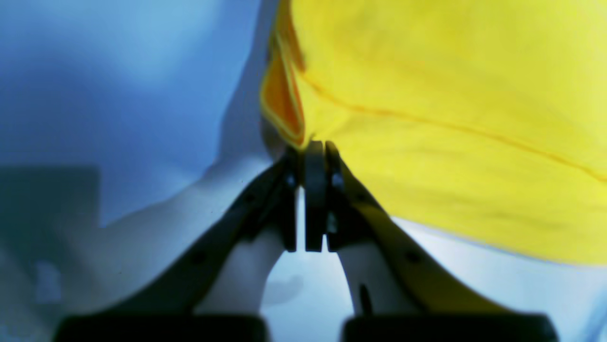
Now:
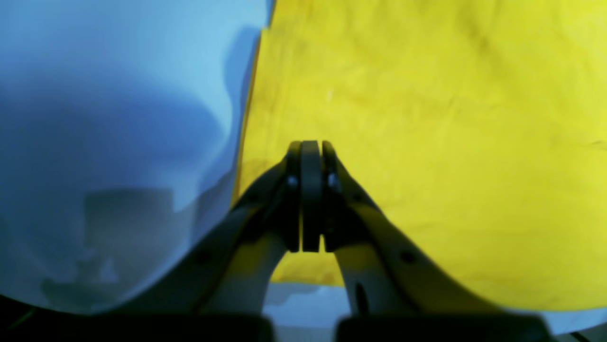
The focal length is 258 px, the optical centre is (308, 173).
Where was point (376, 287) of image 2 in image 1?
on the gripper
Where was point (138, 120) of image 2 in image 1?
out of view
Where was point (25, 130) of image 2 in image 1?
out of view
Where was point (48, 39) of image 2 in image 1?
out of view
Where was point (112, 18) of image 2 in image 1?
out of view
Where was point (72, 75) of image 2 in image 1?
out of view
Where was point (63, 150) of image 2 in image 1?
out of view
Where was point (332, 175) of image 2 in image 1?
on the gripper
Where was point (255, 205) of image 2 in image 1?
on the gripper
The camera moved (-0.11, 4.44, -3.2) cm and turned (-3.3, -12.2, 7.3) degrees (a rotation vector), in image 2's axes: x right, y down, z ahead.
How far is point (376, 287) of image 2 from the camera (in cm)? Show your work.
Same point in image 1: it moves with the camera, so can't triangulate
Depth ≈ 6.7 cm
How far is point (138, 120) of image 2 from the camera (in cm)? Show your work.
Same point in image 1: out of view, so can't triangulate
Depth ≈ 15.0 cm
